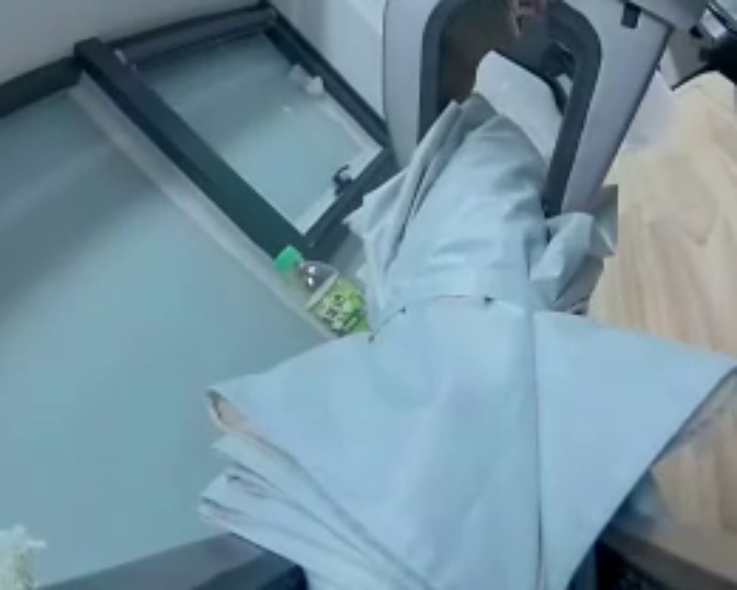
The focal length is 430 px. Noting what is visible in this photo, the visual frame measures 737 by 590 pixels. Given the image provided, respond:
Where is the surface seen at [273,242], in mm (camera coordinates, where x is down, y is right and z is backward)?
(-142, -260, -1161)

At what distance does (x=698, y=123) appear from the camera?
429 mm

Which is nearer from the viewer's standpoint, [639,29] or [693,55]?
[639,29]

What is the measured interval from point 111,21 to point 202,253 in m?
0.715

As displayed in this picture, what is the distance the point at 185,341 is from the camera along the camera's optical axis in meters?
0.998

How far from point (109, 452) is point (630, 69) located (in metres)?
1.003

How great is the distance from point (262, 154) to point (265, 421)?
1.391 m

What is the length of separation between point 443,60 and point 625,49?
2.85 inches

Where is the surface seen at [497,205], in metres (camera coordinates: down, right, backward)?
(-0.032, 0.045, -0.145)

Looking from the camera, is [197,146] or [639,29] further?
[197,146]

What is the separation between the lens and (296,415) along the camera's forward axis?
0.105 m

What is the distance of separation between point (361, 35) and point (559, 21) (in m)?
1.693

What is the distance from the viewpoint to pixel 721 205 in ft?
1.034

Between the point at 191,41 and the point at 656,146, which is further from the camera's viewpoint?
the point at 191,41

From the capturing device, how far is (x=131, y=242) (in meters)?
1.003

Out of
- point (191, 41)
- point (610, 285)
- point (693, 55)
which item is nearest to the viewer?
point (610, 285)

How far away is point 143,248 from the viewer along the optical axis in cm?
101.6

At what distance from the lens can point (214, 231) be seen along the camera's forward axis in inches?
45.25

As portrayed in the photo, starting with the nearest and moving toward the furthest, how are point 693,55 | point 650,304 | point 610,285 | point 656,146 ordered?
point 650,304 → point 610,285 → point 656,146 → point 693,55

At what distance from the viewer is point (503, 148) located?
0.543 feet

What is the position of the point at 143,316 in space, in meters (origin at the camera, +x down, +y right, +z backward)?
(0.049, -0.522, -0.955)

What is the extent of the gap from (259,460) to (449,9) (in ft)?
0.553

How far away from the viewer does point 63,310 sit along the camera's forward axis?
33.41 inches
